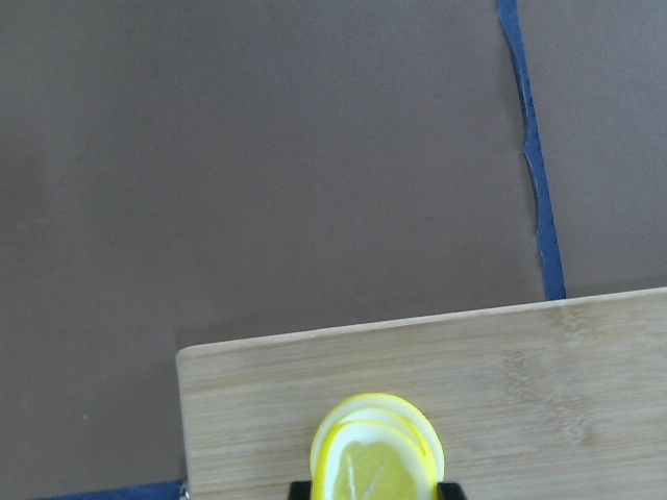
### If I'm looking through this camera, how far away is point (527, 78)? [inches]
9.7 inches

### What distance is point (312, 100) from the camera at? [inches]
9.8 inches

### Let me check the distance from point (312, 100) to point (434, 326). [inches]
5.1 inches

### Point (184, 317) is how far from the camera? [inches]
9.7 inches

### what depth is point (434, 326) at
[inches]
8.9 inches

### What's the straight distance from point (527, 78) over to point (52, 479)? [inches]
12.5 inches

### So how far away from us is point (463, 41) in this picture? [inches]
9.8 inches

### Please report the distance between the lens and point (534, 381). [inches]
8.8 inches

